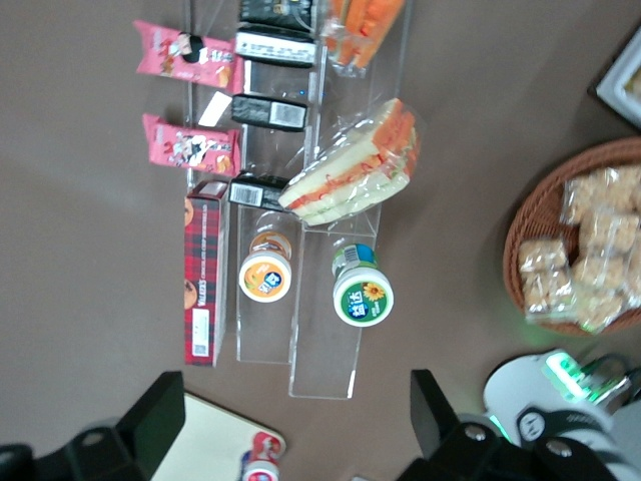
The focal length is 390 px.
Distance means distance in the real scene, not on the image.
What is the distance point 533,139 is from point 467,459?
549 mm

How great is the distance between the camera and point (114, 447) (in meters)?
0.091

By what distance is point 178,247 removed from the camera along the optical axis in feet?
1.906

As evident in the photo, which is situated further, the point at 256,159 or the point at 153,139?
the point at 256,159

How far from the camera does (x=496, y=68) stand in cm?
49.8

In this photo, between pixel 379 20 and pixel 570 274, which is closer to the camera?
pixel 379 20

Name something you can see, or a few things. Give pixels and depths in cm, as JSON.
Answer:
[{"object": "longer pale sandwich", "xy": [353, 170], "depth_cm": 30.3}]

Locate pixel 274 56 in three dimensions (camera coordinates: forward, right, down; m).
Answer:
(0.358, -0.047, -0.172)

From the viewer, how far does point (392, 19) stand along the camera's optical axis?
0.273 meters

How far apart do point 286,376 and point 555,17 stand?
2.146 feet

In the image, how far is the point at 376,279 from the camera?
1.128ft

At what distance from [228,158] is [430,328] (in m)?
0.419

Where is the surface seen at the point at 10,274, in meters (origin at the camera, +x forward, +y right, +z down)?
(0.593, -0.488, 0.051)

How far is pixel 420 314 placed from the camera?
0.631m

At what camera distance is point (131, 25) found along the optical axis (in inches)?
18.62

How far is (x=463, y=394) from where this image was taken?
0.694m

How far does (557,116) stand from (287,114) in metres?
0.384

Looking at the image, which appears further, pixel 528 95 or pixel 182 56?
pixel 528 95
